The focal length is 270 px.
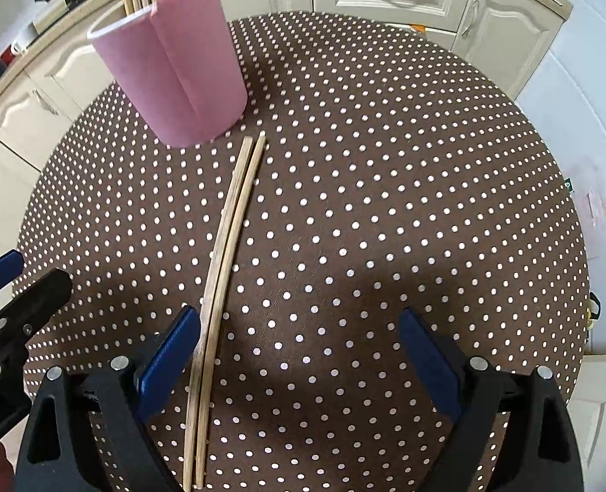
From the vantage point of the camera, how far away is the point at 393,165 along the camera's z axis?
13.9 centimetres

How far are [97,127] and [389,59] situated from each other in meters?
0.264

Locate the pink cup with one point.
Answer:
[179, 72]

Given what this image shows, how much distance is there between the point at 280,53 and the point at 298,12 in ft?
0.304

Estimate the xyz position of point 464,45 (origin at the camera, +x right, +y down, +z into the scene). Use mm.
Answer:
(451, -546, 467)

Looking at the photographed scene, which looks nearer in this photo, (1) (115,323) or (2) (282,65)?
(1) (115,323)

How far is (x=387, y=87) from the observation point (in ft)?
0.517

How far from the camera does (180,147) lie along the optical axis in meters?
0.152

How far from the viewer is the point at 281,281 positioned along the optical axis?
0.411 ft

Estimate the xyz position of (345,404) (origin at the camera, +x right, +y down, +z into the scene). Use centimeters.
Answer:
(2.0, 7.5, 10.7)

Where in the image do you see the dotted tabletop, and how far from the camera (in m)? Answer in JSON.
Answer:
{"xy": [407, 171], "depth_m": 0.138}

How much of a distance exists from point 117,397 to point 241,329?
0.073 meters

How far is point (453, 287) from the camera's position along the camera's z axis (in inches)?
4.69

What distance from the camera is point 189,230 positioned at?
0.135 meters

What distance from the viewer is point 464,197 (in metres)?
0.132

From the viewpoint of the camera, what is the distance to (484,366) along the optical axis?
6.4 cm

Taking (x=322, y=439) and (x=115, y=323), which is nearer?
(x=322, y=439)

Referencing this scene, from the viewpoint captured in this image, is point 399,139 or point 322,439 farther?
point 399,139

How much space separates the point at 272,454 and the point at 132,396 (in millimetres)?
81
